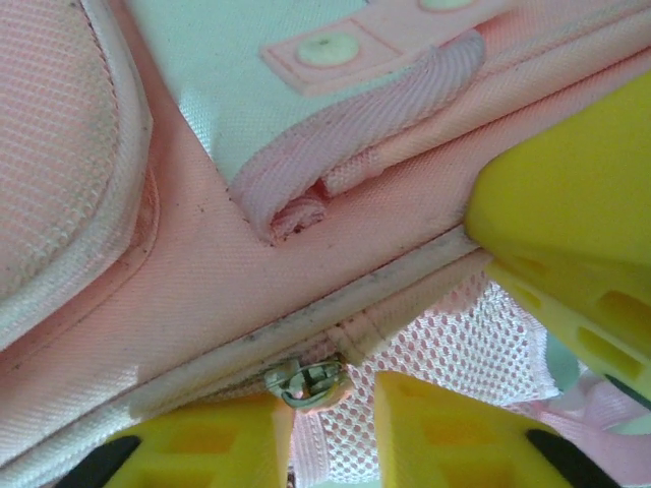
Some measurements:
Guess how far the spot at pixel 500,255 is from the lens. In cm, please. 6.3 cm
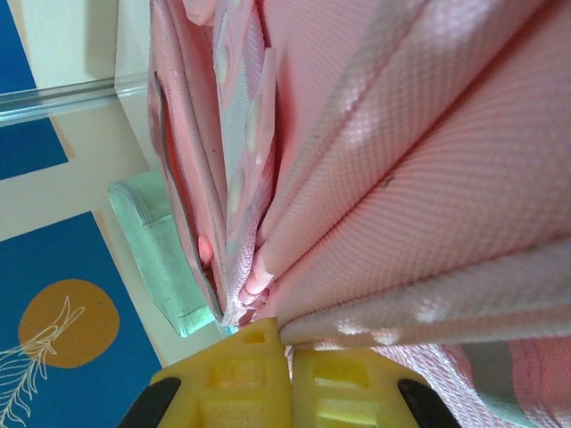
Guess how far the spot at pixel 97,148 is from the lens. In cm, please. 72.3 cm
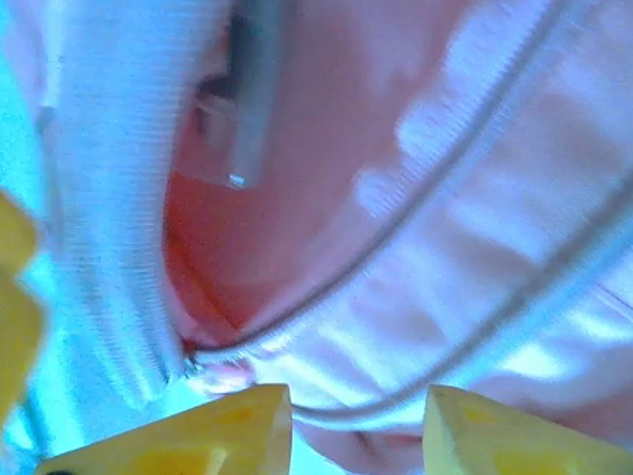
Guess how far the spot at pixel 173,450 is from the lens. In cm, please. 7.5 cm
